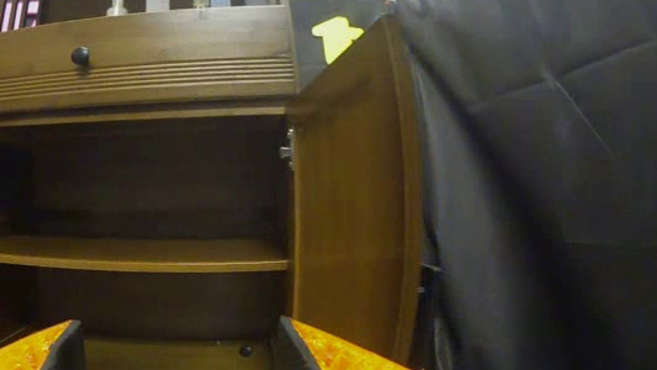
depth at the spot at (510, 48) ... 35 inches.
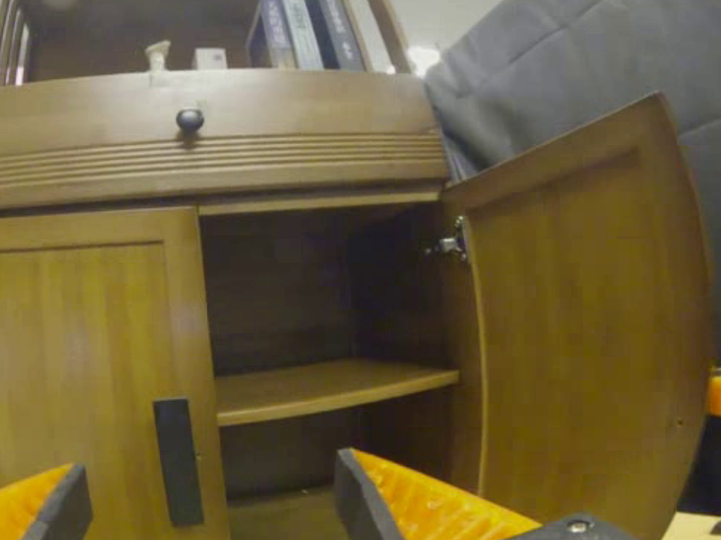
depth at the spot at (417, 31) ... 84 inches.
